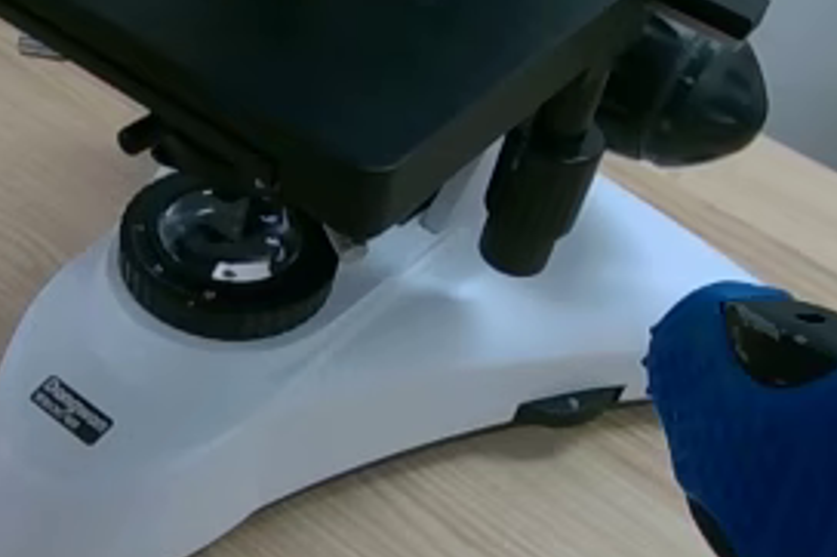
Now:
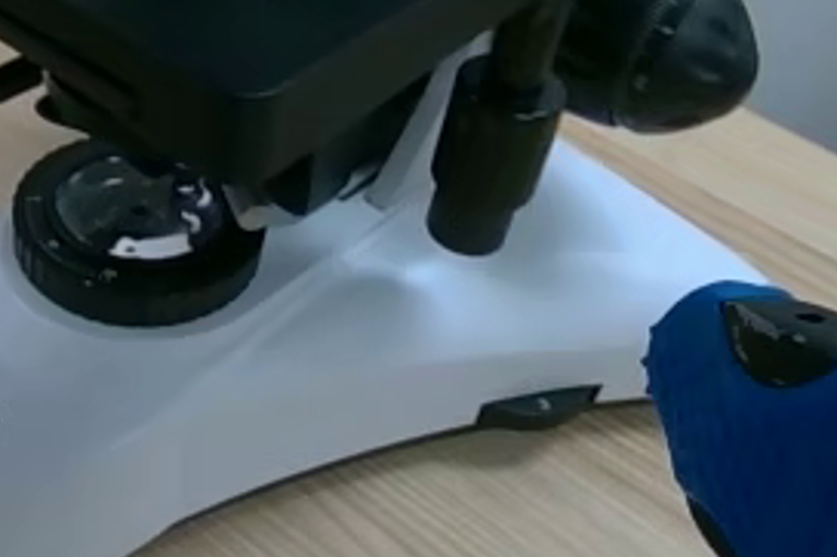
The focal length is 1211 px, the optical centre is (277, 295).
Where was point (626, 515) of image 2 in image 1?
[646, 502]
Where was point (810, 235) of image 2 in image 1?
[807, 246]
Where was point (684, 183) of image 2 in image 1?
[691, 196]
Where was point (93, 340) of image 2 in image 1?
[194, 351]
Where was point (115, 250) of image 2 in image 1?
[215, 274]
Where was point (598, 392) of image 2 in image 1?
[621, 392]
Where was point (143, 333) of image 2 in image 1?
[237, 346]
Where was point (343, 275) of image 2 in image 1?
[403, 291]
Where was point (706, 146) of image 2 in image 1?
[711, 163]
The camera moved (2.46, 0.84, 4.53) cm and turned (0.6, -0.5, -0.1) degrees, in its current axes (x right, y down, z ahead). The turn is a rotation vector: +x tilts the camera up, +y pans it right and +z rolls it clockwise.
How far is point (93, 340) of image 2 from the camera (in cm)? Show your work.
Match in image 1: (194, 351)
Lens distortion: small
Corrected for the turn = (194, 351) rotated by (-0.6, 0.5, 0.1) degrees = (204, 364)
Shift in x = 204 − 93 = 111 px
Pixels from centre = 204 − 277 = -73 px
Depth = (focal length × move right − pixels from centre × move ahead) / shift = (1211 × 2.46 − (-73) × 4.53) / 111 = (2979.06 − (-330.69)) / 111 = 3309.75 / 111 = 29.8 cm
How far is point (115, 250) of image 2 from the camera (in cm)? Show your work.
Match in image 1: (215, 274)
Lens distortion: small
Corrected for the turn = (215, 274) rotated by (-0.6, 0.5, 0.1) degrees = (226, 287)
Shift in x = 226 − 115 = 111 px
Pixels from centre = 226 − 277 = -51 px
Depth = (focal length × move right − pixels from centre × move ahead) / shift = (1211 × 2.46 − (-51) × 4.53) / 111 = (2979.06 − (-231.03)) / 111 = 3210.09 / 111 = 28.9 cm
